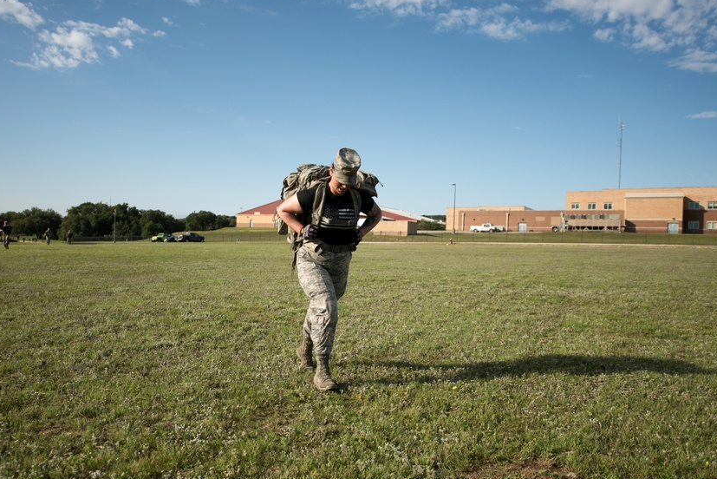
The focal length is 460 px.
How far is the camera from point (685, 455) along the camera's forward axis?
367 centimetres

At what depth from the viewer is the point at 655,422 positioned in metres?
4.30

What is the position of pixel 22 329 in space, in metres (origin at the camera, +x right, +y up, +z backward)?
(-5.51, -1.48, -7.32)

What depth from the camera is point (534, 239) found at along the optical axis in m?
67.7

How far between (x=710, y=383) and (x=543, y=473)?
343 cm

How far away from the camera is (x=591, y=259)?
28836 millimetres

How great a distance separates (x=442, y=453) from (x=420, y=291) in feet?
30.3

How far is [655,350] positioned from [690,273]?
15.4 metres

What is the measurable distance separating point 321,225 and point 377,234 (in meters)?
73.9

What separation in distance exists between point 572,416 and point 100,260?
24.3m

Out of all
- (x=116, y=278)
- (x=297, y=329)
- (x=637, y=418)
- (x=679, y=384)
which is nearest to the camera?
(x=637, y=418)

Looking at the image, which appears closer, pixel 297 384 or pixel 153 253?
pixel 297 384

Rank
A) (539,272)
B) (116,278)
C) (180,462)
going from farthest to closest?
1. (539,272)
2. (116,278)
3. (180,462)

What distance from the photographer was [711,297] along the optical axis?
1258 cm

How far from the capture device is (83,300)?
34.2 ft

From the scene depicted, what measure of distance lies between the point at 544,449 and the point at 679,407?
76.7 inches

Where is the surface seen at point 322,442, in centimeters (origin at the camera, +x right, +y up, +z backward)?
(-30, -165, -369)

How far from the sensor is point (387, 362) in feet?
19.9

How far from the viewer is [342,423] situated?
4.06 metres

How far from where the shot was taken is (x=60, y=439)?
3.58m

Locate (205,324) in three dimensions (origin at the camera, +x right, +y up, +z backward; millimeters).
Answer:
(-2722, -1523, -8064)
